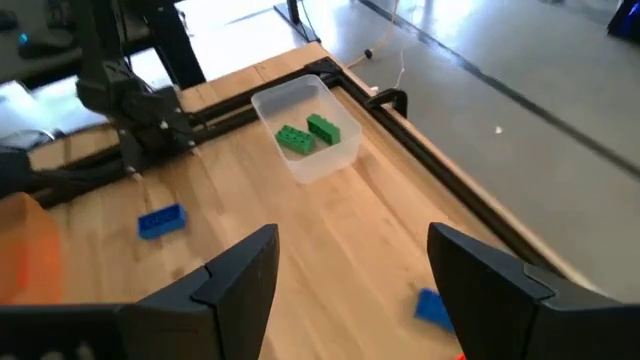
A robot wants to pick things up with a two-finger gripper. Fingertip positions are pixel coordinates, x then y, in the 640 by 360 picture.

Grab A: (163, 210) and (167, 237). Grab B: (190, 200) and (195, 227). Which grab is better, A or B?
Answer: A

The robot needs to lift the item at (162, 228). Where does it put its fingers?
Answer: [[166, 244], [168, 203]]

